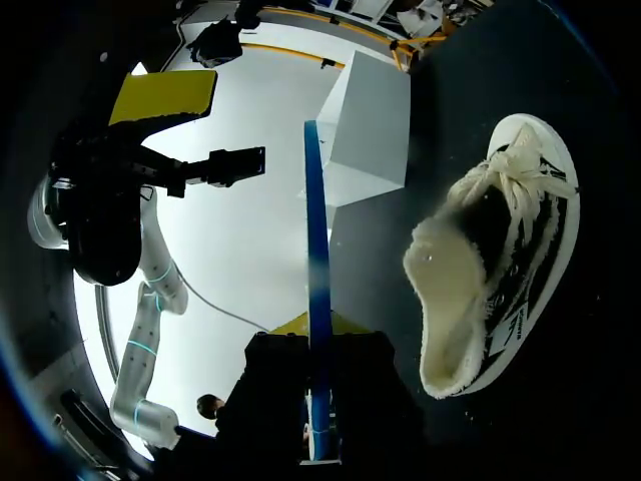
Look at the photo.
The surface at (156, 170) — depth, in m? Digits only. 0.126
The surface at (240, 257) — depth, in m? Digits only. 1.485
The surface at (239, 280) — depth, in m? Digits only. 1.488
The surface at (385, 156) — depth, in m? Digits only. 0.333
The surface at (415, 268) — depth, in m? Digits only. 0.142
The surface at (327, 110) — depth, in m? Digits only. 0.579
